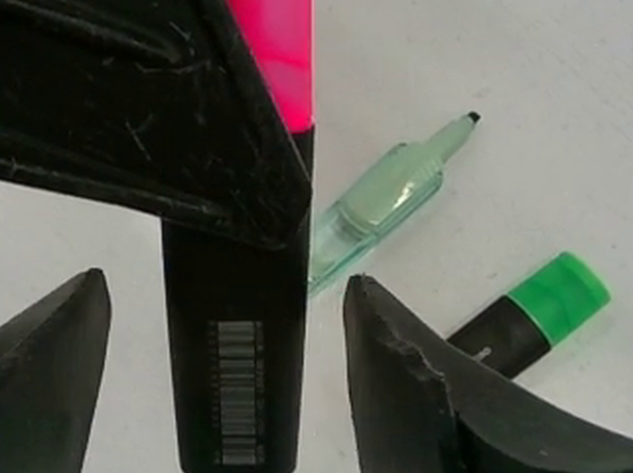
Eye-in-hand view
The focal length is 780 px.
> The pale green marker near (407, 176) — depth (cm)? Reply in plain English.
Roughly 33.2 centimeters from the viewpoint.
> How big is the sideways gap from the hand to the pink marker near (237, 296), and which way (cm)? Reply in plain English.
0.3 centimeters to the right, approximately.
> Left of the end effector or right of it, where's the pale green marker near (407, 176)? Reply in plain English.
The answer is right.
